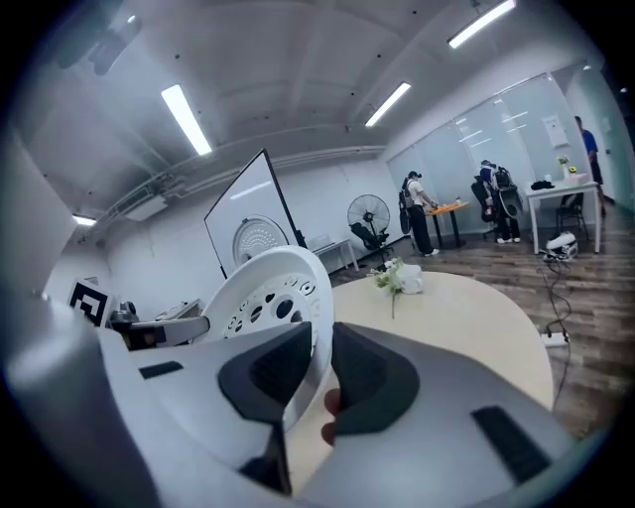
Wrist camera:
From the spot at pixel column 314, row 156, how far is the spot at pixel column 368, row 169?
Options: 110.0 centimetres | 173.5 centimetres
173.5 centimetres

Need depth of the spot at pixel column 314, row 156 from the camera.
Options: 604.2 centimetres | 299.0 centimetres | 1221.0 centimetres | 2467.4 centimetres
299.0 centimetres

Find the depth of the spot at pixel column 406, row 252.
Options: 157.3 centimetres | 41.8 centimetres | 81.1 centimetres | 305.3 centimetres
305.3 centimetres

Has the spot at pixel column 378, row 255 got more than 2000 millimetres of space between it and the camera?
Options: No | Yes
Yes

